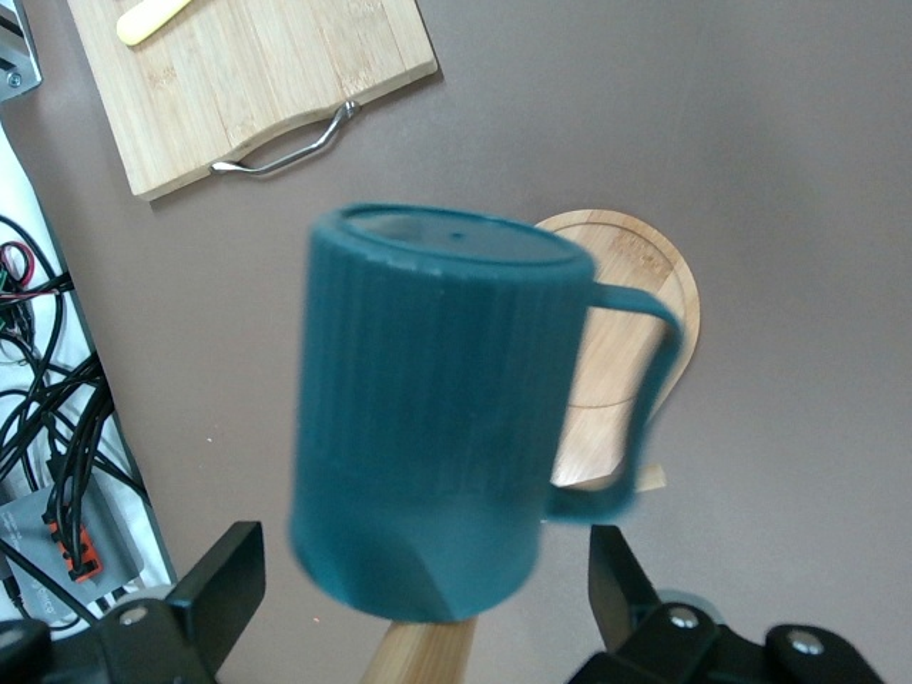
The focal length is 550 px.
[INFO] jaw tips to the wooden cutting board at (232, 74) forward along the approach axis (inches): 9.6
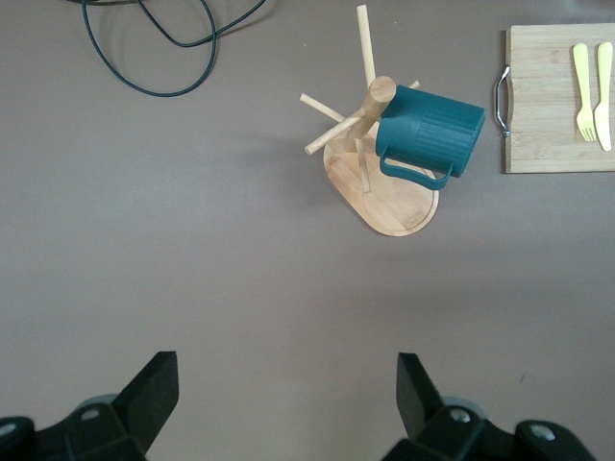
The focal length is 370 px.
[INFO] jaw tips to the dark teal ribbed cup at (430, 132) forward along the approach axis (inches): 9.2
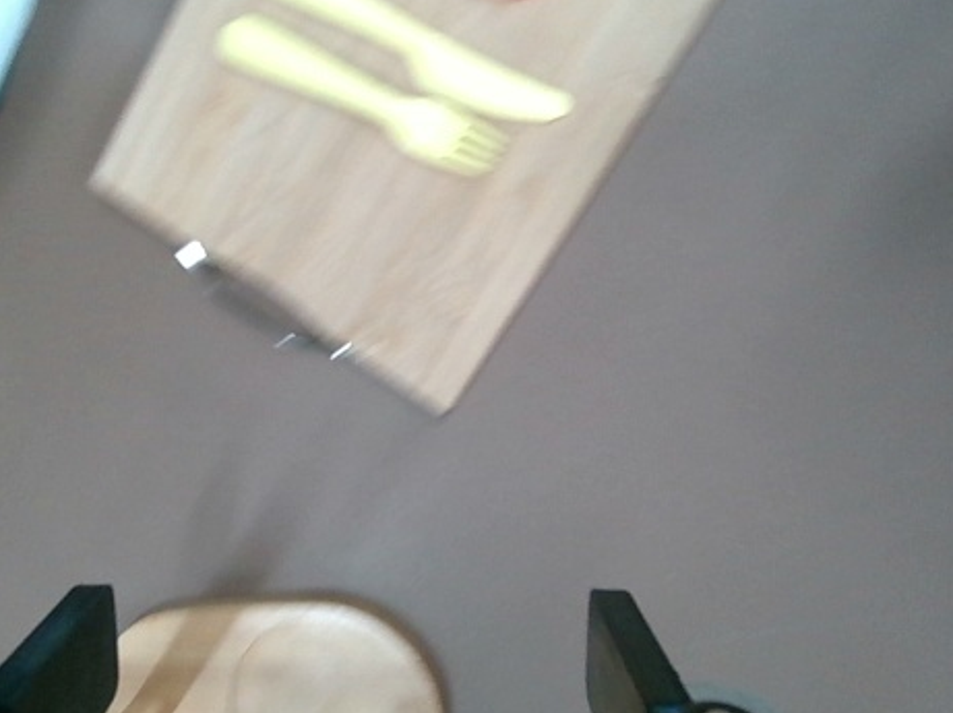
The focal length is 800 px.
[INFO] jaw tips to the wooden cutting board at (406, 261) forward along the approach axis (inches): 10.3
